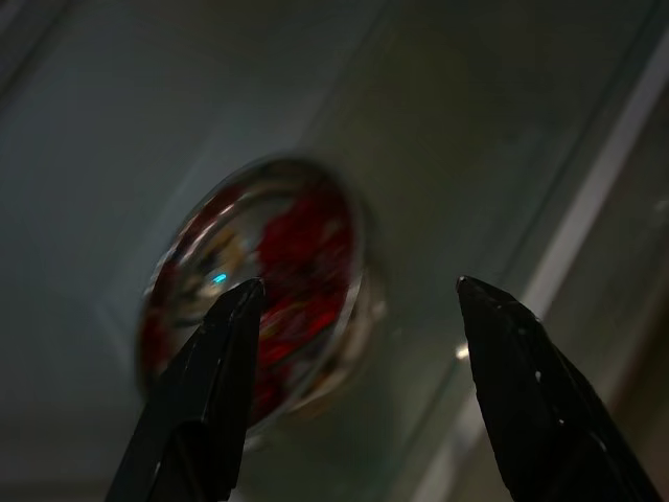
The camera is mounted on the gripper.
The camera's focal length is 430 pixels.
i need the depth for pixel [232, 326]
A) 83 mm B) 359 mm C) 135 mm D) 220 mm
A) 83 mm
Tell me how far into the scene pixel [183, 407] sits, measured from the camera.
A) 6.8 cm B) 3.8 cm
A) 6.8 cm
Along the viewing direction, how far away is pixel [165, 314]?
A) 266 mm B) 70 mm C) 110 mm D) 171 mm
A) 266 mm
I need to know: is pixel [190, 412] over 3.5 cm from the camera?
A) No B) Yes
B) Yes
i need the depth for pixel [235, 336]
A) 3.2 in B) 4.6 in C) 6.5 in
A) 3.2 in
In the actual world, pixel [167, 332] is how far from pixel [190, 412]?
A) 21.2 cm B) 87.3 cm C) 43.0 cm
A) 21.2 cm
